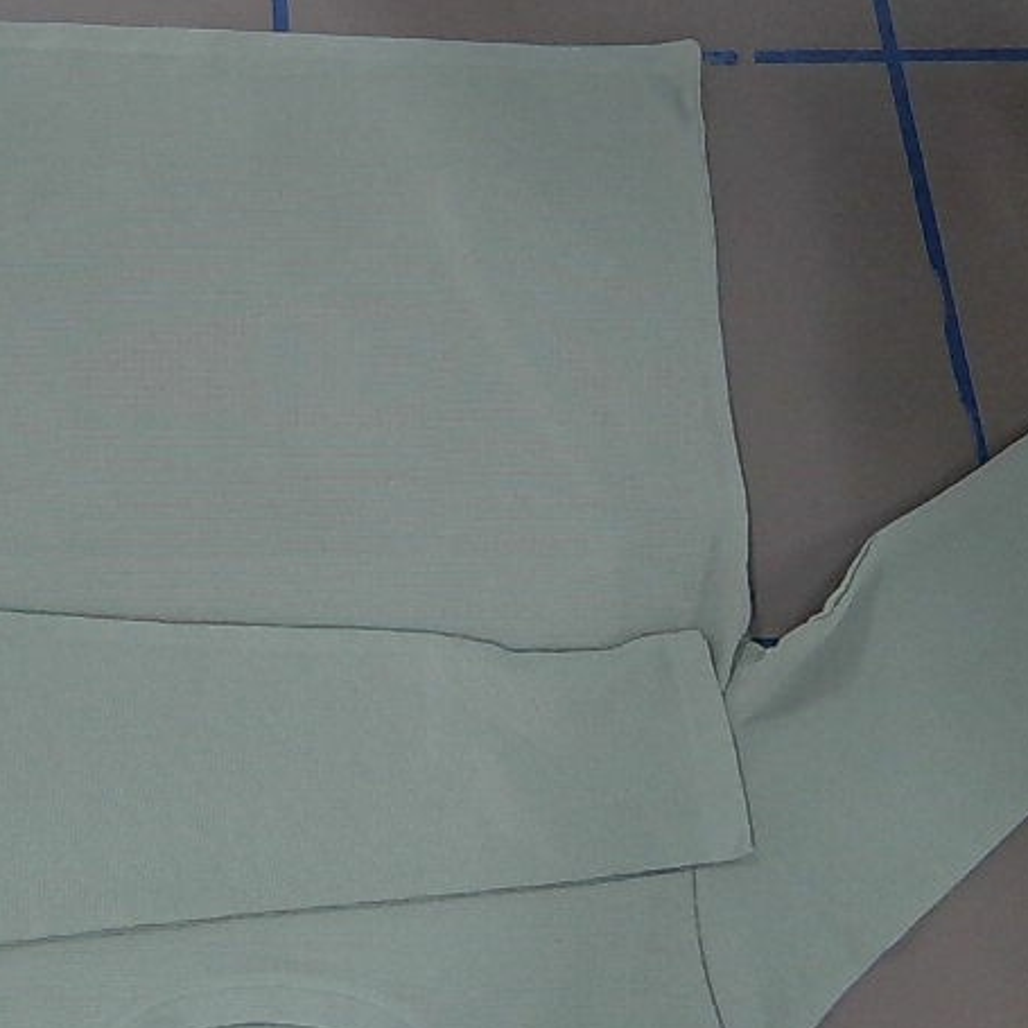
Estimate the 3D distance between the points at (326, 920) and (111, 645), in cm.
18.2
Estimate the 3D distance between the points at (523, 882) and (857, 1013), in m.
0.176
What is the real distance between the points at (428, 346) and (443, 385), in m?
0.026
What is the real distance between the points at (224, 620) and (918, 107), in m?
0.560
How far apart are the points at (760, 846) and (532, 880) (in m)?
0.119
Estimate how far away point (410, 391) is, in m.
0.900
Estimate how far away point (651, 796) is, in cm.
80.9
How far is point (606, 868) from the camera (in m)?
0.785
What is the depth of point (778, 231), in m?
0.963
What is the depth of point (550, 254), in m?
0.941
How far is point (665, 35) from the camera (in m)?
1.016
